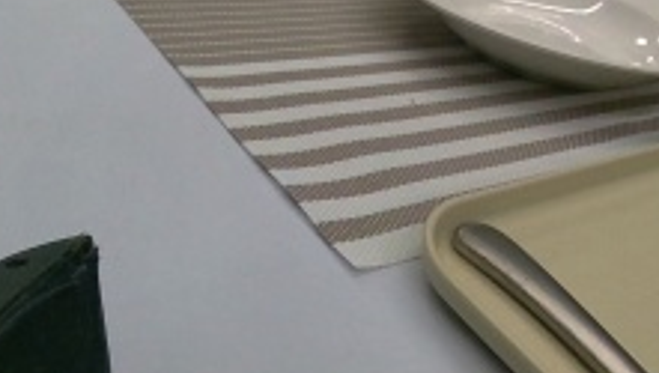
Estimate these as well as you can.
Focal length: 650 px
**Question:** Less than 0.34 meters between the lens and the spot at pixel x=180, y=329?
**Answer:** yes

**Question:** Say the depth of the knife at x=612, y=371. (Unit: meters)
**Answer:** 0.173 meters

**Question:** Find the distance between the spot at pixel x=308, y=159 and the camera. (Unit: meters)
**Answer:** 0.256 meters

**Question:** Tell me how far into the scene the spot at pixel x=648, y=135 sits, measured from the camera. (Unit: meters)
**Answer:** 0.329 meters

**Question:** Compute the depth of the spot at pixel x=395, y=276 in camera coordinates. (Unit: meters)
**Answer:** 0.206 meters

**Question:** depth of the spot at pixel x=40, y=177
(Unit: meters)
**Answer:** 0.219 meters

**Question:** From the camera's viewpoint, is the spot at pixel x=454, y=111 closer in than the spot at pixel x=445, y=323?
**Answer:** no

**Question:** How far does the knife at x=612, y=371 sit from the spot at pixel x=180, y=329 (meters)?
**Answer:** 0.120 meters

